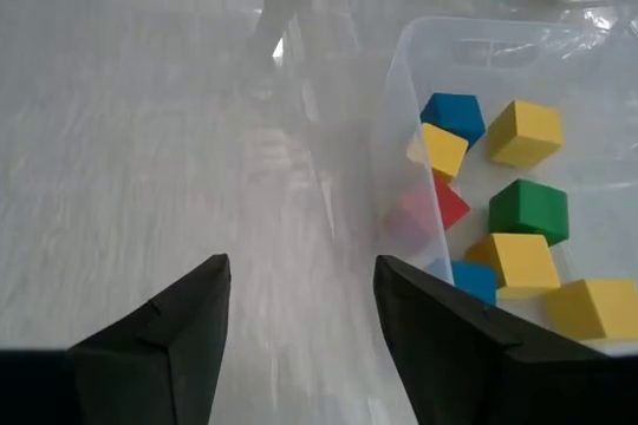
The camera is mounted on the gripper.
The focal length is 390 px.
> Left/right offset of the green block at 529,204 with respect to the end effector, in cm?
right 14.1 centimeters
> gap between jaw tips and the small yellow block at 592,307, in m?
0.182 meters
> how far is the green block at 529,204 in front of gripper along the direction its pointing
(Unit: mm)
109 millimeters
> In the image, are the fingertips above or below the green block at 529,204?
below
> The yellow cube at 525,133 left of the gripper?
no
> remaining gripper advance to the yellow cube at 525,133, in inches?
5.8 inches
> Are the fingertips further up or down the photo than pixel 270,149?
down
